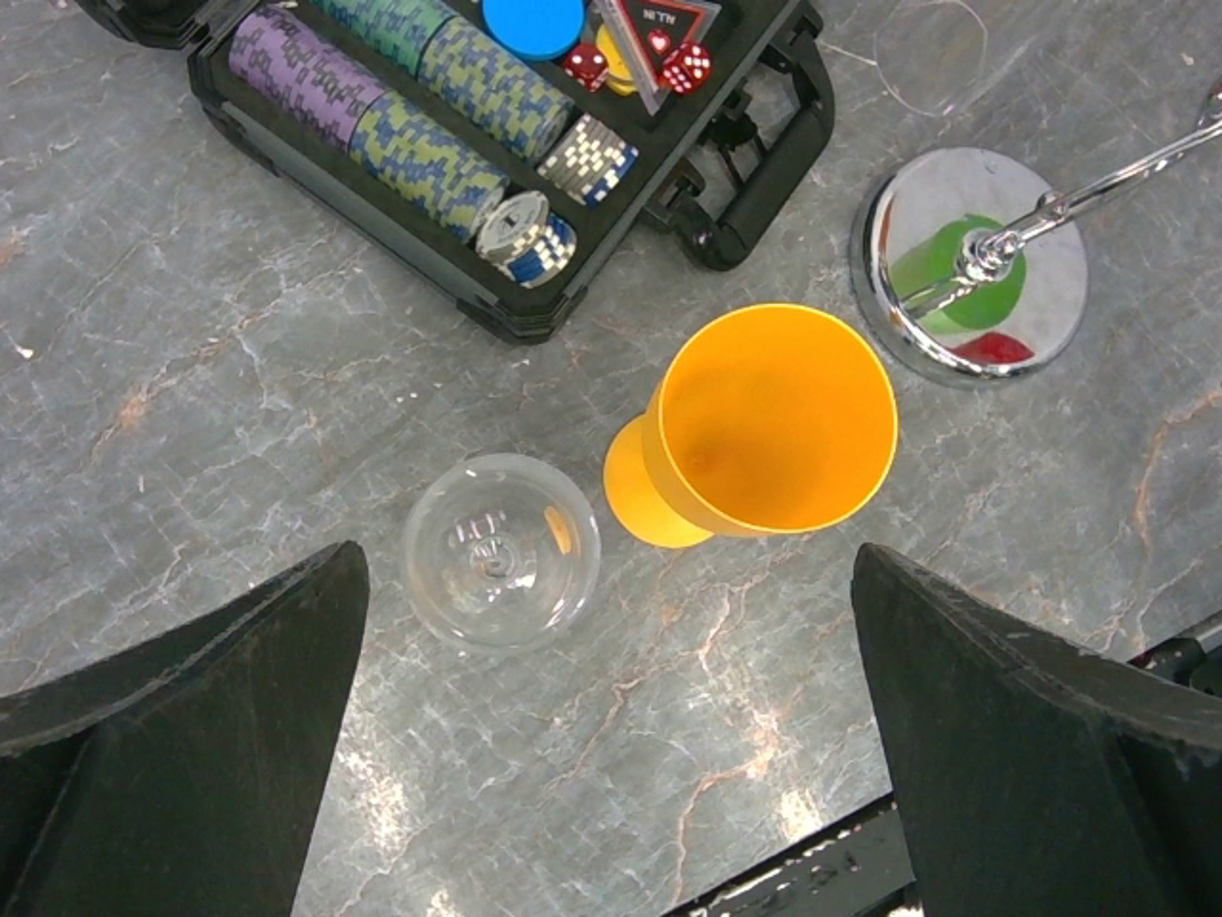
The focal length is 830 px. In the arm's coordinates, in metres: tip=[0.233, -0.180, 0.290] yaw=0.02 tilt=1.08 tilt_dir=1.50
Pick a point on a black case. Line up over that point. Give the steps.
Black case: pixel (764, 42)
Going straight down, the gripper lands at: (529, 599)
Offset right in the picture ≈ 0.115 m
Offset up in the picture ≈ 0.285 m
Picture right, in the arm's axes = (cos(yaw), sin(yaw)) = (cos(0.02), sin(0.02)) = (1.000, 0.020)
Picture up, in the arm's axes = (-sin(yaw), cos(yaw)) = (-0.020, 1.000)
Move = offset right × picture right + offset up × picture up = 0.115 × (1.000, 0.020) + 0.285 × (-0.020, 1.000) = (0.109, 0.287) m
New position = tip + move = (0.233, -0.180) + (0.109, 0.287) = (0.342, 0.107) m
Distance to move = √(0.109² + 0.287²) = 0.307 m
Lined up before the move (within 0.02 m)? 0.307 ≥ 0.02, so no
